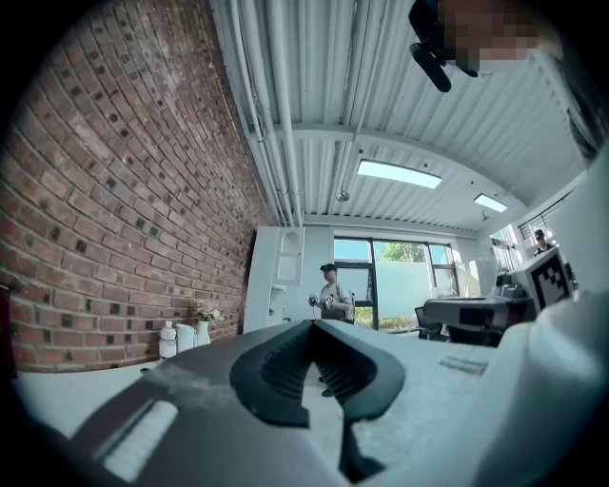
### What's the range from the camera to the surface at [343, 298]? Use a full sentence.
The surface at [343, 298] has a depth from the camera of 1.59 m.

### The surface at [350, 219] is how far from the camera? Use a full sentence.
The camera is separated from the surface at [350, 219] by 3.02 m.

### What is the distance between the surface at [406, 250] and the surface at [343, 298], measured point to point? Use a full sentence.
The estimated distance from the surface at [343, 298] to the surface at [406, 250] is 2.60 m.

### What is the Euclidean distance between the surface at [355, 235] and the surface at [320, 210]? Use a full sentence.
The 3D distance between the surface at [355, 235] and the surface at [320, 210] comes to 0.99 m.

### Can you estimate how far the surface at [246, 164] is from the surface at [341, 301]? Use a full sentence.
A string stretched from the surface at [341, 301] to the surface at [246, 164] would measure 1.83 m.

